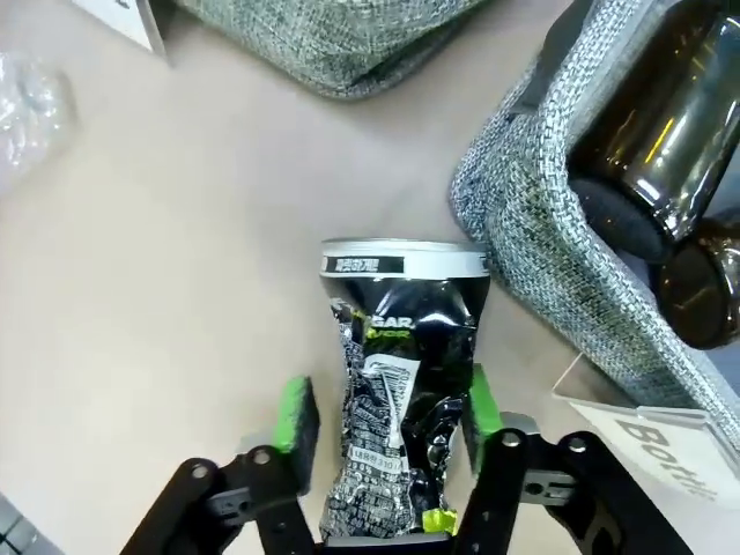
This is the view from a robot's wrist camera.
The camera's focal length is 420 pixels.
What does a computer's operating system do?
It manages the computer's hardware and lets other programs run.

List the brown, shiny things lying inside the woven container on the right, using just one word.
Bottles

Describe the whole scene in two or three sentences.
A gripper with green pads is positioned around a crushed black can on a pale surface. To the right, a grey woven fabric bin holds brown bottles, with a label card beside it. Another grey fabric item and a piece of clear plastic are partly visible at the edges.

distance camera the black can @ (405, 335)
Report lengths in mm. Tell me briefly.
Roughly 113 millimetres from the viewpoint.

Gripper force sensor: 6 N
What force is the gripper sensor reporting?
The gripper force sensor is reporting 6 N.

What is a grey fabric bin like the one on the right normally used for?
It is normally used for holding and sorting items.

